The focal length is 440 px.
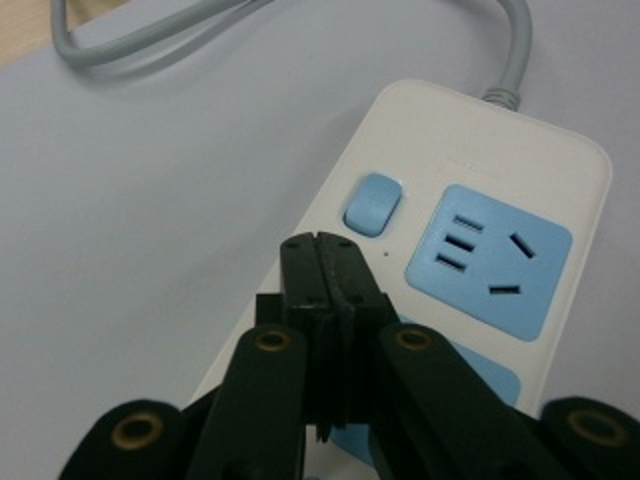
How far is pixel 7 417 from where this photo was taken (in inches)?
4.98

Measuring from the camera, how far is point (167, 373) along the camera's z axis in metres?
0.13

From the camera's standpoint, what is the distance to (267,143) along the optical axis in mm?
171

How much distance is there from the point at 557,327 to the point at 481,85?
0.362ft

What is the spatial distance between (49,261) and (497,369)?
14.8 cm

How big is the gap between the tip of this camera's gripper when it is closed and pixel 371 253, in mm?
16

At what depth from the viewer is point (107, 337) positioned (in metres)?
0.14

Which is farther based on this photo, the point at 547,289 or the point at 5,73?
the point at 5,73

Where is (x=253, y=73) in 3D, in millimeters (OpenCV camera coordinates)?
(-29, -73, 187)

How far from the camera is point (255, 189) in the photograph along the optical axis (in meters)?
0.16

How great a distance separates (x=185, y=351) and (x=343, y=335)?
78 mm

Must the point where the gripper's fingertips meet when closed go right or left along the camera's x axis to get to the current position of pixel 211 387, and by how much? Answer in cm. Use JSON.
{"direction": "left", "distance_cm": 2.1}

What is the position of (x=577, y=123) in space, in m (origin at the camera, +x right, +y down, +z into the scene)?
(0.098, -0.045, 0.175)

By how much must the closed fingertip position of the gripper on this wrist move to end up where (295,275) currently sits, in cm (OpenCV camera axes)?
(-0.4, -0.1, -2.7)

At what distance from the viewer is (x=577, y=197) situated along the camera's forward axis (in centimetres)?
12.7

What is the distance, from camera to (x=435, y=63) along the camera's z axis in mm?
189

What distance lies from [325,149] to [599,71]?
117 mm

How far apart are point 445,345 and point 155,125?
15.0 centimetres

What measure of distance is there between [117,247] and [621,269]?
0.562ft

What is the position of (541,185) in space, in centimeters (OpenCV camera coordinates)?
(6.2, -1.6, 12.8)

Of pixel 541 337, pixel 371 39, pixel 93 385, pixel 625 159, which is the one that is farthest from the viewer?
pixel 371 39

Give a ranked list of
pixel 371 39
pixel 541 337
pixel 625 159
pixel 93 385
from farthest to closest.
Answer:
pixel 371 39 > pixel 625 159 > pixel 93 385 > pixel 541 337

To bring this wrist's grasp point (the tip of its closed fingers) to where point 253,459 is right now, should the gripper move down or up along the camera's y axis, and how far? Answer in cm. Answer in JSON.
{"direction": "down", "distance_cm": 1.7}

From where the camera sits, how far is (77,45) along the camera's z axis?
0.634ft

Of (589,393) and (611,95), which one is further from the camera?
(611,95)

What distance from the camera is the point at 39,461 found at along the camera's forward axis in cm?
12.2

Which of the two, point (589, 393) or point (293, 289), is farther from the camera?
point (589, 393)
